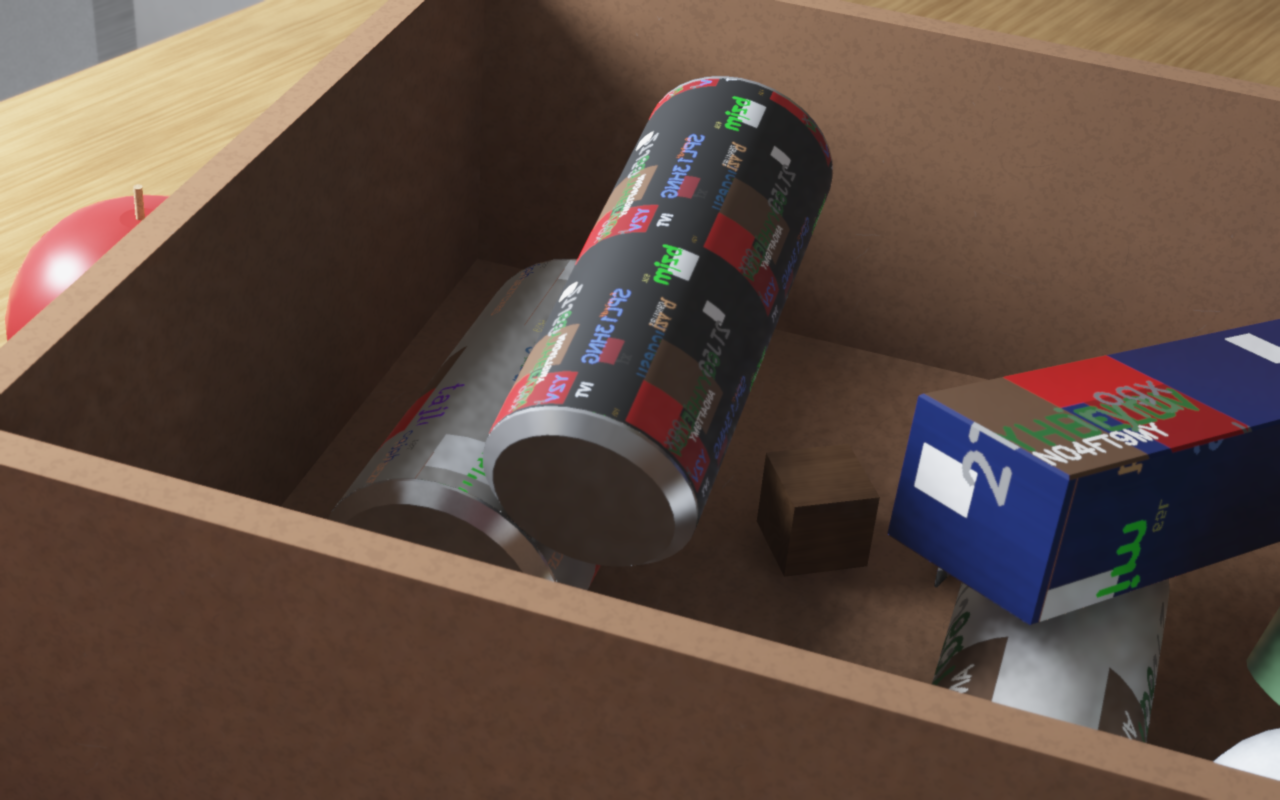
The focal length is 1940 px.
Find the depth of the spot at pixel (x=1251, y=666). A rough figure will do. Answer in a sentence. It's about 444 millimetres away.
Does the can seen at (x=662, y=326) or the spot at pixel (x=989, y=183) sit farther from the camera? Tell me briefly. The spot at pixel (x=989, y=183), by depth.
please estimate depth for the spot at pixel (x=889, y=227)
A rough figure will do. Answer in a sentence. It's about 625 millimetres away.
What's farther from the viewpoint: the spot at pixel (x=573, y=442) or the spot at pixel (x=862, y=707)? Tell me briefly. Looks like the spot at pixel (x=573, y=442).
